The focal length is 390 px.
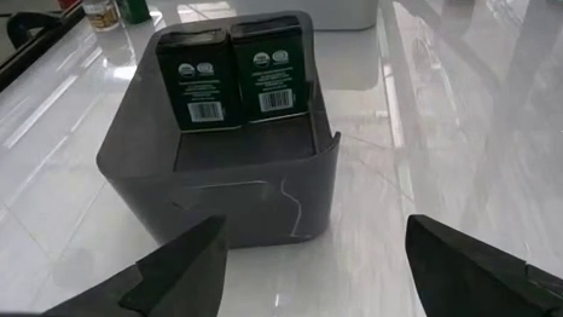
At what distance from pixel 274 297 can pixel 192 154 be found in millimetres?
152

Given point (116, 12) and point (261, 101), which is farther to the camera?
point (116, 12)

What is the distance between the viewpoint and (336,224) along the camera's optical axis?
273 millimetres

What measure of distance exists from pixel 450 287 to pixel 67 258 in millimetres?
272

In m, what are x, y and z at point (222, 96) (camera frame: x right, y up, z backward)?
(-0.049, 0.052, -0.329)

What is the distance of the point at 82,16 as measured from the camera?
61.2cm

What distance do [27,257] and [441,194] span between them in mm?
303

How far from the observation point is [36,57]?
1.714 feet

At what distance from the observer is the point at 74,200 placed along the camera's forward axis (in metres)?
0.319

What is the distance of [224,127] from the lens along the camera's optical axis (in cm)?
35.1

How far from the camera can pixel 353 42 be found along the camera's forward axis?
46.5 centimetres

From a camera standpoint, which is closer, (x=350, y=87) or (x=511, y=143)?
(x=511, y=143)

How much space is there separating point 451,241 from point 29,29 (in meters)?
0.646

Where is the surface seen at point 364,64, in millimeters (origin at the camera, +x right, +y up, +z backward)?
(90, 102, -426)

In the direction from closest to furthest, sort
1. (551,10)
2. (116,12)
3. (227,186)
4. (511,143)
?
(227,186) → (511,143) → (551,10) → (116,12)

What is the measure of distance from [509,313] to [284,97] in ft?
0.944

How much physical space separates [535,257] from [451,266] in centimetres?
20.2

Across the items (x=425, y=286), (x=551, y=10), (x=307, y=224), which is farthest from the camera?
(x=551, y=10)

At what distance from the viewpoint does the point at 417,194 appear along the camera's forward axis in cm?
28.6

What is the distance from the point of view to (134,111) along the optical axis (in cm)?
27.7

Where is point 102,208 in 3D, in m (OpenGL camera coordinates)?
(-0.142, -0.040, -0.308)

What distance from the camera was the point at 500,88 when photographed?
0.369 metres

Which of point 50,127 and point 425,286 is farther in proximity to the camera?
point 50,127
